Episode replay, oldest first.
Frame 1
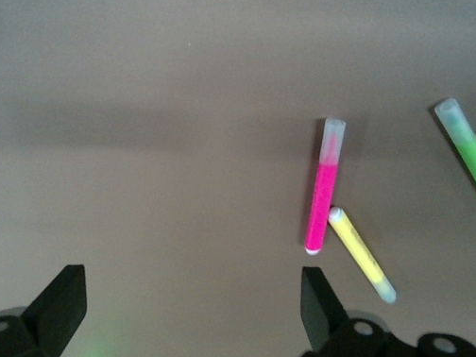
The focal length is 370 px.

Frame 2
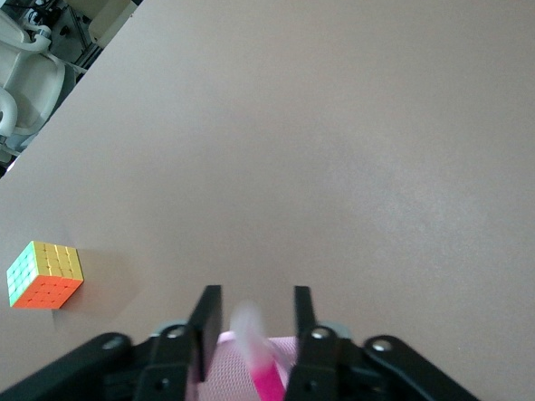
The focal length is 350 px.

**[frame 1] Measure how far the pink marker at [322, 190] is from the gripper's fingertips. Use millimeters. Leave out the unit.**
171

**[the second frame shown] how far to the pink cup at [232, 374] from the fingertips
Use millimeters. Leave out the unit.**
70

